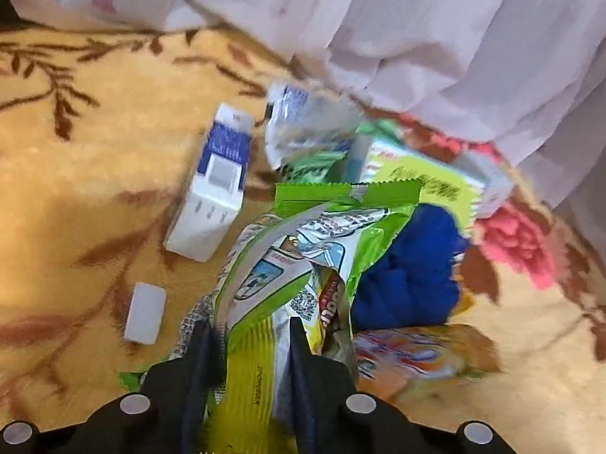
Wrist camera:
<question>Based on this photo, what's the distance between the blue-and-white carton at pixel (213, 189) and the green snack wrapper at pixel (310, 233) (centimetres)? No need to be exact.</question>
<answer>9 centimeters</answer>
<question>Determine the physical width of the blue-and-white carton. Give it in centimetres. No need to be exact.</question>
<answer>3 centimeters</answer>
